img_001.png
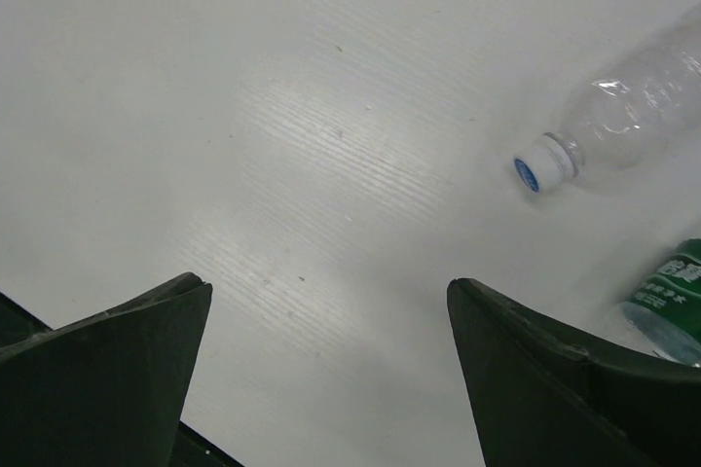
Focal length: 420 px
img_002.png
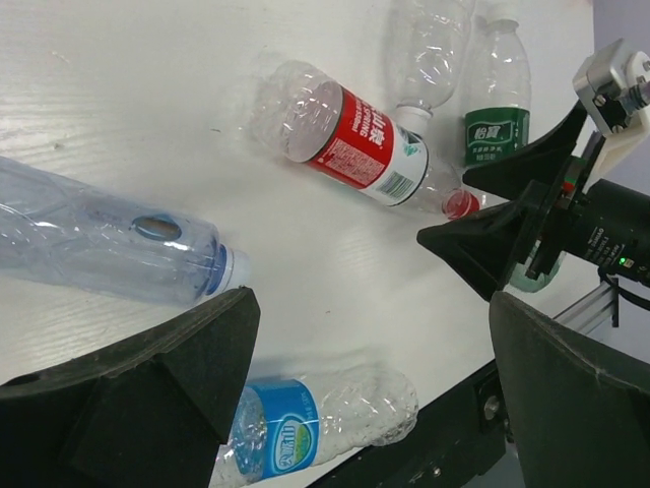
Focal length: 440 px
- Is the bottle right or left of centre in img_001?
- Right.
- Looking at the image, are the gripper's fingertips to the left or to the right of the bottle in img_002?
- Right.
